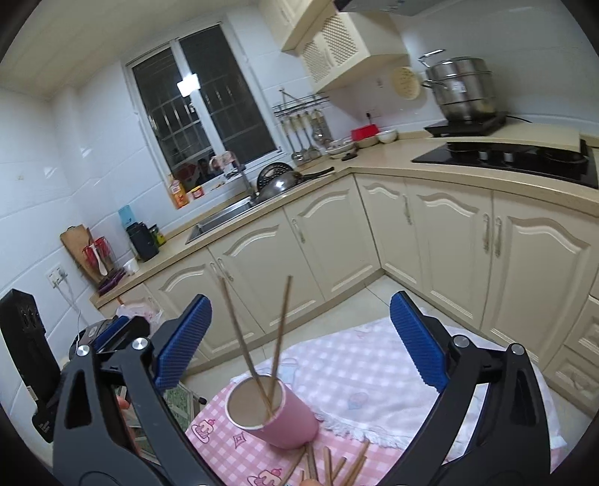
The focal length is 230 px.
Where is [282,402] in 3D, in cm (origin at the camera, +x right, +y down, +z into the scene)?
(-2.0, 18.1, 19.3)

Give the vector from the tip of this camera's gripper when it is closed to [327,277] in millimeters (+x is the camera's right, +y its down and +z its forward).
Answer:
(149, 240, 1212)

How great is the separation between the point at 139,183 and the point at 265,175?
934 mm

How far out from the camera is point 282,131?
1598mm

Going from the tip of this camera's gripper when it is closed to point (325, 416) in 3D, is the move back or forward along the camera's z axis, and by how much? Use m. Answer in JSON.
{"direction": "forward", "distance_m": 0.110}

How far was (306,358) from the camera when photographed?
35.7 cm

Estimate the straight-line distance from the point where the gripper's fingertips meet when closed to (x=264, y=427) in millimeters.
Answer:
173

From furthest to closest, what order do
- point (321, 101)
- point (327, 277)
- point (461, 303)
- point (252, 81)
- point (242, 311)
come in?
1. point (321, 101)
2. point (252, 81)
3. point (327, 277)
4. point (242, 311)
5. point (461, 303)

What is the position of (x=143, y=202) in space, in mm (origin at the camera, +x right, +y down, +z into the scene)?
(-1129, -202, 1367)

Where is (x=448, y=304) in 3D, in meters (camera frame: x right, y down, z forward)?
(0.691, 0.349, 0.893)

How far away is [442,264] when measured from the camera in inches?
33.48

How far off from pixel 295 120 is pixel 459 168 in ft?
4.249

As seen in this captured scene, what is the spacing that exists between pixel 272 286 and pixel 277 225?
34.3 cm

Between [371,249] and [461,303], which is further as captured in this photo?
[371,249]

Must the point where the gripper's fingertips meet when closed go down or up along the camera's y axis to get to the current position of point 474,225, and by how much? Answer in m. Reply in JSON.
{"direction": "up", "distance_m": 0.053}

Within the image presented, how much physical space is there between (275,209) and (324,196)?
0.868ft

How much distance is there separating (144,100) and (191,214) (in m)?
1.016

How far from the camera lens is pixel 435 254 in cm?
87.6

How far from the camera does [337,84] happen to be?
4.717 feet

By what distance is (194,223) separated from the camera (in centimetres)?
152.9

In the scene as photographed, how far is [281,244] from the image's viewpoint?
1.191 m

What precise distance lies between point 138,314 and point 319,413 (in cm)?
114.6

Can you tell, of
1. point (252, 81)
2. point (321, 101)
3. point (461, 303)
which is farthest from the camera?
point (321, 101)

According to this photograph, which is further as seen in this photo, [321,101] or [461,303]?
[321,101]

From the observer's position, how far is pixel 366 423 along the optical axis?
21.2 cm

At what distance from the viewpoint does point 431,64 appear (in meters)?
0.630

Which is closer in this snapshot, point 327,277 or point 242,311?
point 242,311
